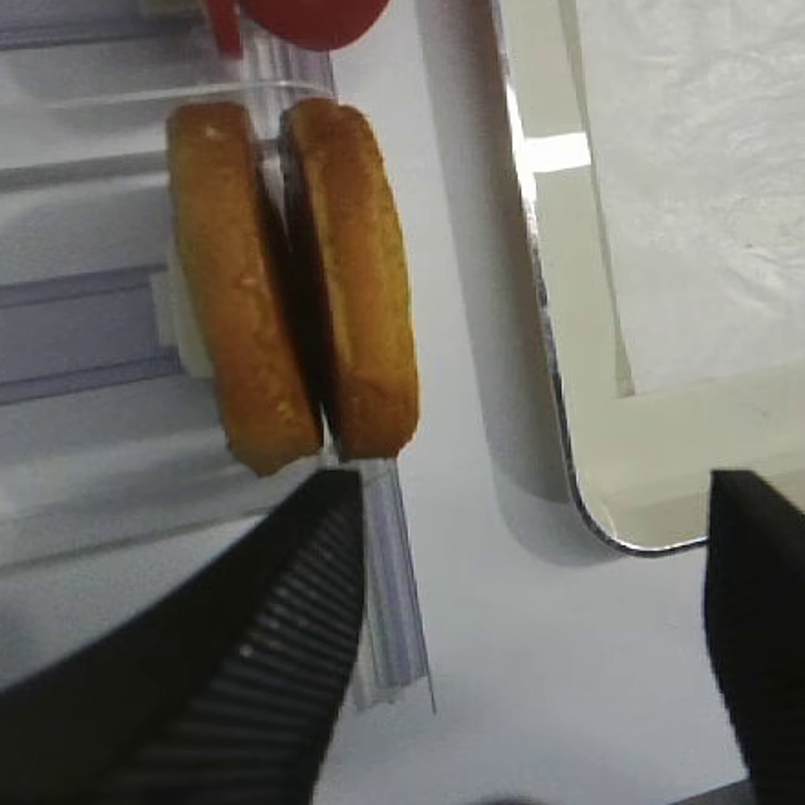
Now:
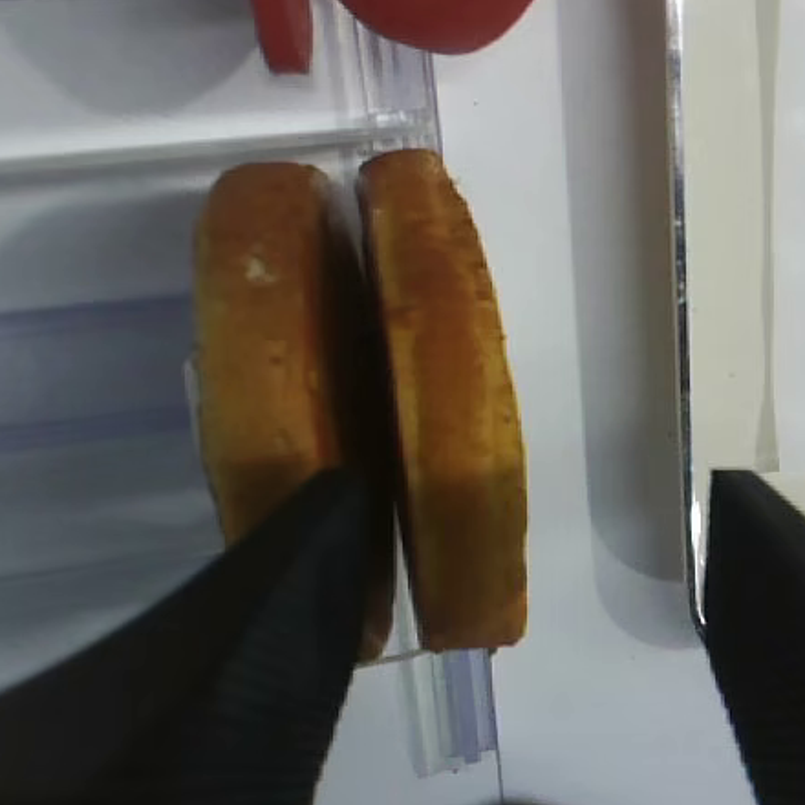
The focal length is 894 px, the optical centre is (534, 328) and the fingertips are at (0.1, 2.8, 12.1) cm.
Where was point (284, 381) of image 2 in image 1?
[233, 188]
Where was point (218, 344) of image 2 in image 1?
[188, 171]
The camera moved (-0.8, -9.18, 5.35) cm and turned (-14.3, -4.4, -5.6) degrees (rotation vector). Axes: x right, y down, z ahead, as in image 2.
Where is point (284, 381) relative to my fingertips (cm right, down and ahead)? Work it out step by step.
In image 1: (233, 188)
Lens distortion: small
Without the rotation = (233, 188) rotated by (14.3, 4.4, 5.6) degrees = (315, -77)
Parallax in y = -77 - 381 = -458 px
Pixels from centre = -77 - 328 = -405 px
Depth = (focal length · move down - pixels from centre · move ahead) / parallax = (894 · (-9.18) - (-405) · 5.35) / (-458) = (-8206.92 - (-2166.75)) / (-458) = -6040.17 / (-458) = 13.2 cm
Right of the camera = (x - centre x) · depth / focal length = (284 - 534) · 13.2 / 894 = -3.7 cm
Down from the camera = (y - centre y) · depth / focal length = (381 - 328) · 13.2 / 894 = 0.8 cm
From the fingertips = (right, down, depth) - fingertips = (-3.7, 0.8, 13.2) - (0.1, 2.8, 12.1) = (-3.8, -2.0, 1.1) cm
Would the fingertips close on that exact spot? no
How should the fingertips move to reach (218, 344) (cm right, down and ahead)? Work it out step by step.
In image 1: (188, 171)
Lens distortion: small
Without the rotation = (188, 171) rotated by (14.3, 4.4, 5.6) degrees = (269, -100)
Parallax in y = -100 - 344 = -444 px
Pixels from centre = -100 - 328 = -428 px
Depth = (focal length · move down - pixels from centre · move ahead) / parallax = (894 · (-9.18) - (-428) · 5.35) / (-444) = (-8206.92 - (-2289.8)) / (-444) = -5917.12 / (-444) = 13.3 cm
Right of the camera = (x - centre x) · depth / focal length = (218 - 534) · 13.3 / 894 = -4.7 cm
Down from the camera = (y - centre y) · depth / focal length = (344 - 328) · 13.3 / 894 = 0.2 cm
From the fingertips = (right, down, depth) - fingertips = (-4.7, 0.2, 13.3) - (0.1, 2.8, 12.1) = (-4.8, -2.6, 1.2) cm
Would the fingertips close on that exact spot? no
